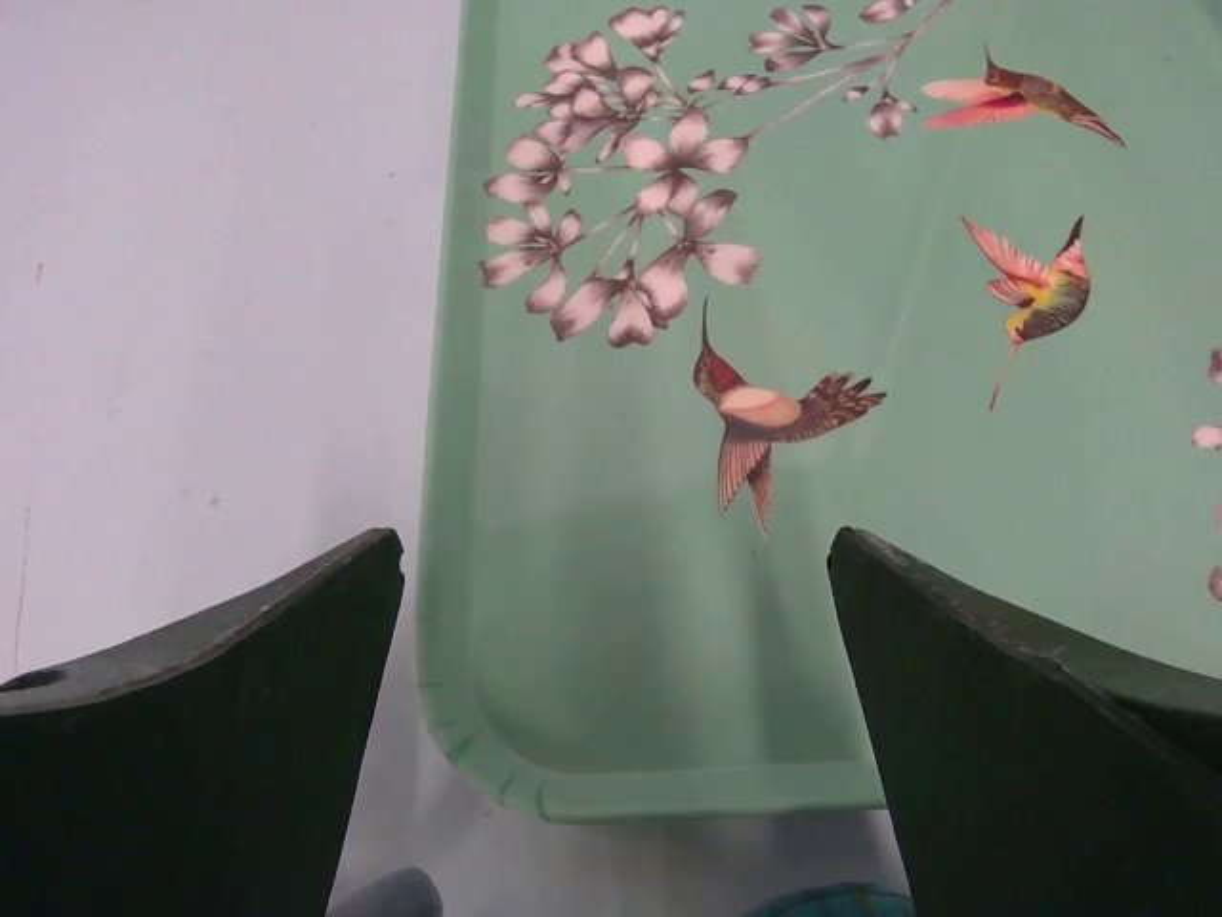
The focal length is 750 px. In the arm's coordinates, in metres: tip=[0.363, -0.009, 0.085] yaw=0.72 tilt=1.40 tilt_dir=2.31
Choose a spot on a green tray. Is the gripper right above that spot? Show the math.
Green tray: pixel (631, 654)
Where the gripper would land: (647, 640)
Gap right in the image ≈ -0.005 m
Gap up in the image ≈ -0.004 m
Image right, in the arm's axes = (cos(yaw), sin(yaw)) = (cos(0.72), sin(0.72)) = (0.752, 0.659)
Image up, in the arm's axes = (-sin(yaw), cos(yaw)) = (-0.659, 0.752)
Move = gap right * image right + gap up * image up = -0.005 * (0.752, 0.659) + (-0.004) * (-0.659, 0.752) = (-0.001, -0.006) m
New position = tip + move = (0.363, -0.009) + (-0.001, -0.006) = (0.362, -0.015) m
Length of the move = sqrt((-0.001)^2 + (-0.006)^2) = 0.006 m
Lined up (within 0.02 m)? 0.006 < 0.02, so yes
